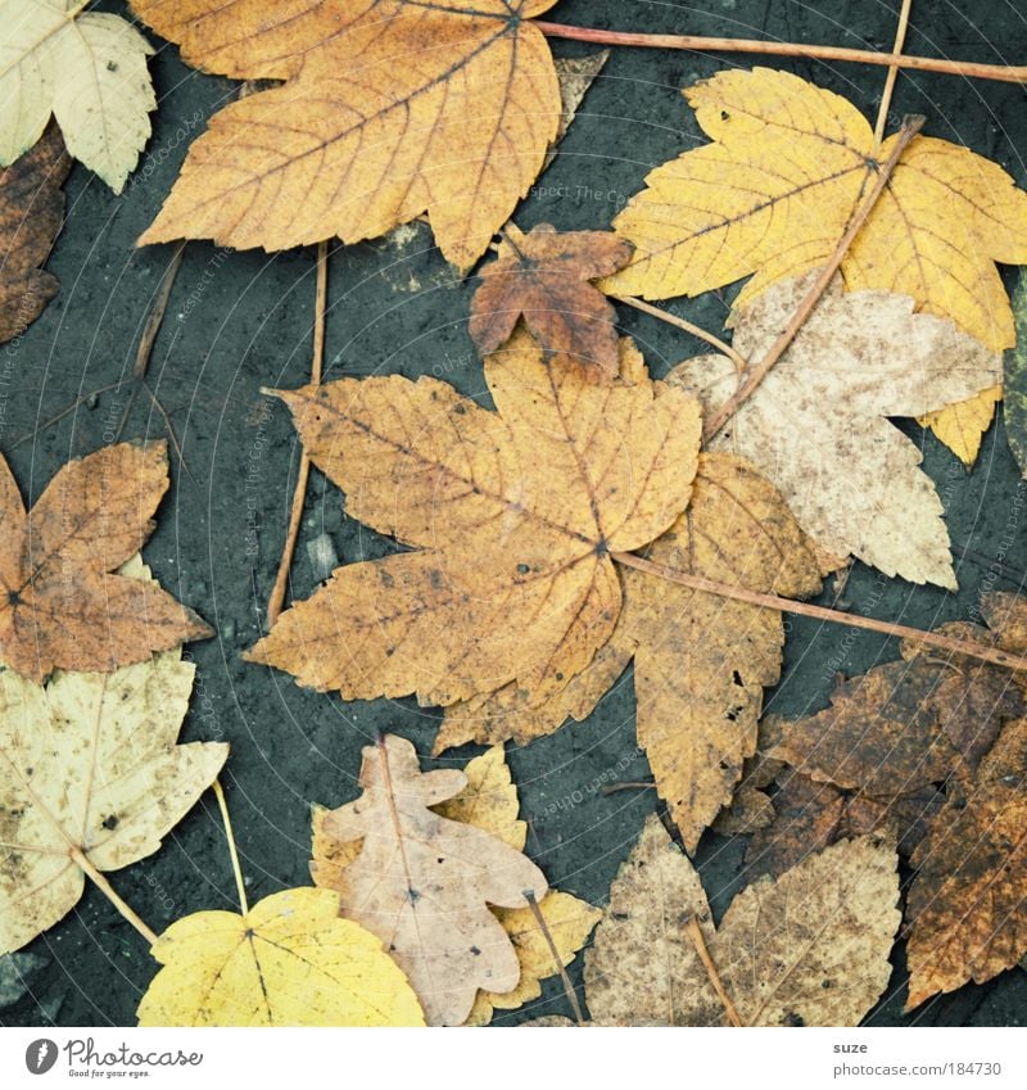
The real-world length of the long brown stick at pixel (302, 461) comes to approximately 5.0 inches.
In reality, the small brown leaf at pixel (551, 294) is 1.6 inches wide.
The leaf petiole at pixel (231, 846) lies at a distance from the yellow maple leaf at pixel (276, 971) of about 1.7 inches.
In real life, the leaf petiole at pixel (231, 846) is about 1.8 inches long.
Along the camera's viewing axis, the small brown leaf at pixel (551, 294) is 21.4 inches out.
